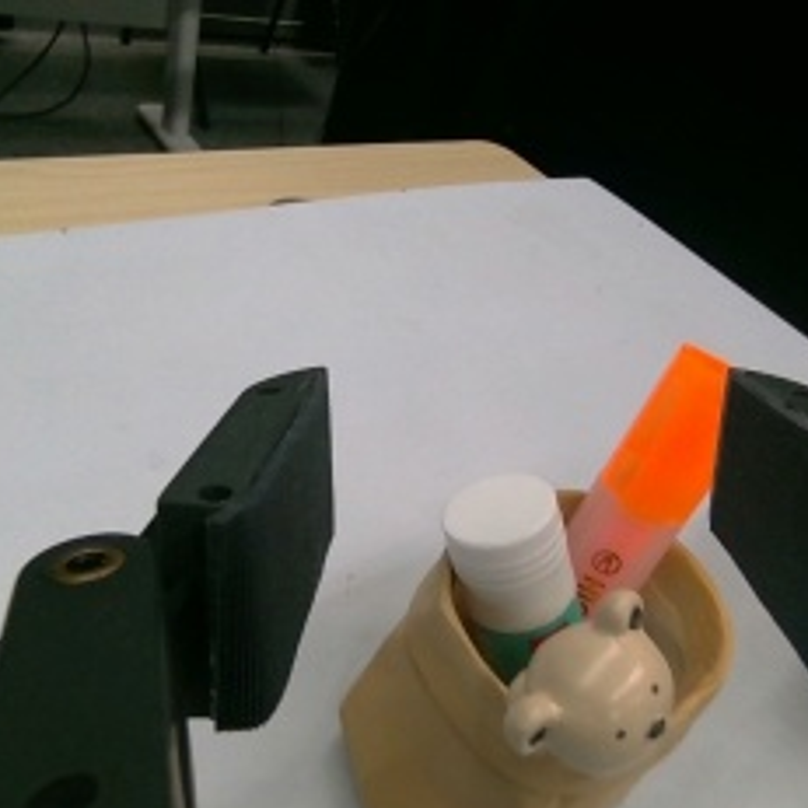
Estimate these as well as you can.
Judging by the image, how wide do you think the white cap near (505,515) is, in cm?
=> roughly 2.5 centimetres
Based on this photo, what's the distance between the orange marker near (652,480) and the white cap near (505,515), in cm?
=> Around 4.2 centimetres.
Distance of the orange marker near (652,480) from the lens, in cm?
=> I'd estimate 18.3 centimetres.
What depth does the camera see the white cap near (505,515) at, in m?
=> Around 0.162 metres.
